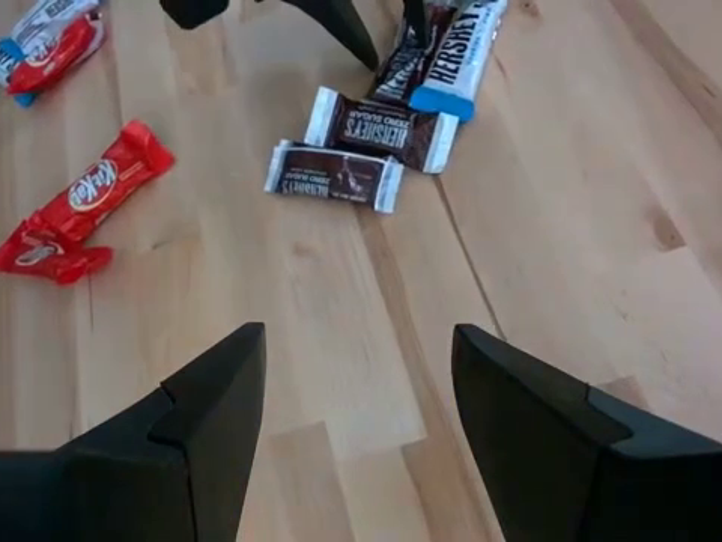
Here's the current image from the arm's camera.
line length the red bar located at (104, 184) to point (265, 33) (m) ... 0.14
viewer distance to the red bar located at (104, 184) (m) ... 0.28
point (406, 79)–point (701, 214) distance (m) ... 0.15
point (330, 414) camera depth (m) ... 0.23
